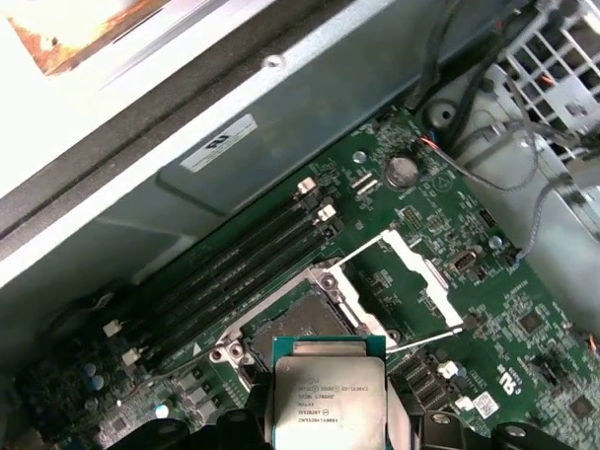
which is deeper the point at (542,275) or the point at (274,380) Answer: point at (542,275)
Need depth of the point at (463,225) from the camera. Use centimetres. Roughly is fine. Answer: 25
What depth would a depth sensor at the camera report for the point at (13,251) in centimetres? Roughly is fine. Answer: 10
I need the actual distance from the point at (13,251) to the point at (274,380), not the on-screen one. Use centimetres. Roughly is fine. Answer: 9
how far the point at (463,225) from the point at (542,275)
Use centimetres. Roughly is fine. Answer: 7
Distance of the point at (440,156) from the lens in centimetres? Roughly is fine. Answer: 25
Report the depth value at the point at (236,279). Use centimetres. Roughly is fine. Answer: 24
